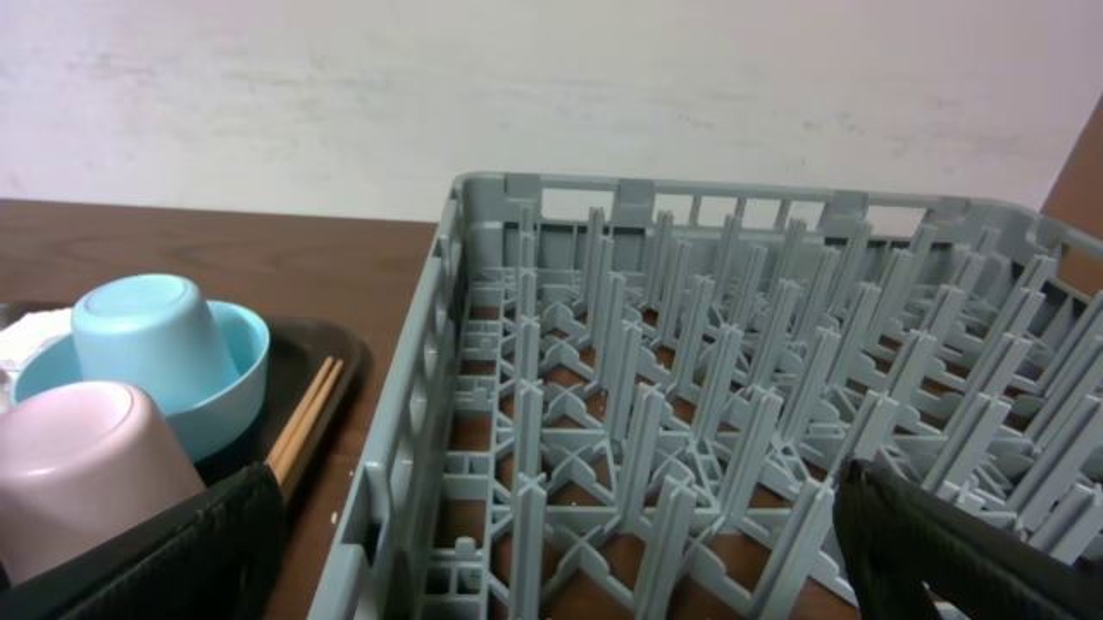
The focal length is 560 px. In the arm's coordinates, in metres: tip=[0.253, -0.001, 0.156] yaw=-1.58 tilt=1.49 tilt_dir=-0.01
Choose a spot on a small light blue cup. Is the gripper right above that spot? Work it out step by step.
Small light blue cup: pixel (147, 338)
Spot straight below the gripper: below the image
Error right in the image ≈ -0.191 m
Error up in the image ≈ 0.157 m
Image right, in the arm's axes = (cos(yaw), sin(yaw)) = (cos(-1.58), sin(-1.58)) = (-0.009, -1.000)
Image up, in the arm's axes = (-sin(yaw), cos(yaw)) = (1.000, -0.009)
Move = error right × image right + error up × image up = -0.191 × (-0.009, -1.000) + 0.157 × (1.000, -0.009) = (0.159, 0.190) m
New position = tip + move = (0.253, -0.001) + (0.159, 0.190) = (0.412, 0.189) m
Length of the move = √(0.159² + 0.190²) = 0.248 m
Lined up (within 0.02 m)? 0.248 ≥ 0.02, so no
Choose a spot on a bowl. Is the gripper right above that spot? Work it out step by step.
Bowl: pixel (209, 424)
Spot straight below the gripper: below the image
Error right in the image ≈ -0.170 m
Error up in the image ≈ 0.152 m
Image right, in the arm's axes = (cos(yaw), sin(yaw)) = (cos(-1.58), sin(-1.58)) = (-0.009, -1.000)
Image up, in the arm's axes = (-sin(yaw), cos(yaw)) = (1.000, -0.009)
Move = error right × image right + error up × image up = -0.170 × (-0.009, -1.000) + 0.152 × (1.000, -0.009) = (0.154, 0.169) m
New position = tip + move = (0.253, -0.001) + (0.154, 0.169) = (0.407, 0.168) m
Length of the move = √(0.154² + 0.169²) = 0.229 m
Lined up (within 0.02 m)? 0.229 ≥ 0.02, so no
